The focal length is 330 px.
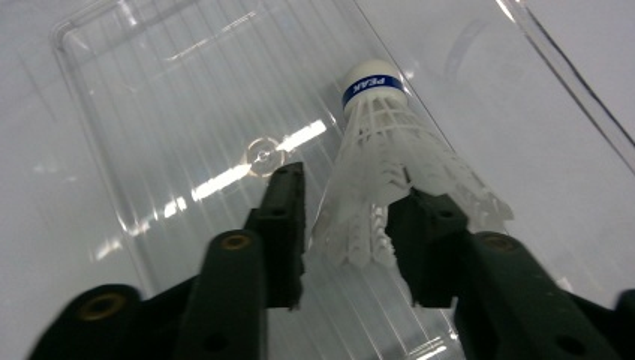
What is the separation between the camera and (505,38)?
0.151 meters

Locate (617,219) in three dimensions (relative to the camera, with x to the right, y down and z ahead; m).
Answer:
(0.124, 0.016, 0.133)

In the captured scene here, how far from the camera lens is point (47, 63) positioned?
0.585 feet

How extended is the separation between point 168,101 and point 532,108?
0.175 meters

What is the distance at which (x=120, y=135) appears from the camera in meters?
0.167

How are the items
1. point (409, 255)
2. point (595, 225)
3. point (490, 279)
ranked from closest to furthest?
point (490, 279), point (409, 255), point (595, 225)

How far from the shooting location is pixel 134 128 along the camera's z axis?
0.167 m

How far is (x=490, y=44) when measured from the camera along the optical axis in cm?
15.1

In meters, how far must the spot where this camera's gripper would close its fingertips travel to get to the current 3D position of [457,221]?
0.042

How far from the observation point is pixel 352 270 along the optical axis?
0.141 m

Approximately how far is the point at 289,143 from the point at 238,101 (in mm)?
35

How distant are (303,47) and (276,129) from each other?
4.5 cm

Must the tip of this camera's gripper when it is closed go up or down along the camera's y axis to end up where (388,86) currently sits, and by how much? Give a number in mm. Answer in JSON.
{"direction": "up", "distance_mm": 38}

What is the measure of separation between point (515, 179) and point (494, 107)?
3.4 centimetres

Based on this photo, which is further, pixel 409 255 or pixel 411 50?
pixel 411 50

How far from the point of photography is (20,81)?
178mm

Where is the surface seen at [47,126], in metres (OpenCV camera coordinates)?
(-0.144, -0.029, 0.172)

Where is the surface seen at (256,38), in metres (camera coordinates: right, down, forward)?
(-0.031, -0.073, 0.167)

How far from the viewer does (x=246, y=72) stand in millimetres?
165

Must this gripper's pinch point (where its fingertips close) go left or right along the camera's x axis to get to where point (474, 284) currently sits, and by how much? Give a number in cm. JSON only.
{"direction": "right", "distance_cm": 2.2}

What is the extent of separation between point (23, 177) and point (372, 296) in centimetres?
18.6

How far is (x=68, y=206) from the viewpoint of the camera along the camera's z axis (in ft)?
0.535

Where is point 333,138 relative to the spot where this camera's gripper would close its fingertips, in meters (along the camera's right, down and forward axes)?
(-0.003, -0.021, 0.041)

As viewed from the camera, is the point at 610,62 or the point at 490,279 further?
the point at 610,62

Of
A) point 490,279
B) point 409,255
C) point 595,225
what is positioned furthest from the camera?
point 595,225

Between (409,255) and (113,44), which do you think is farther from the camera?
(113,44)

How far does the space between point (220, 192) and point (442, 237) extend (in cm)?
11.0
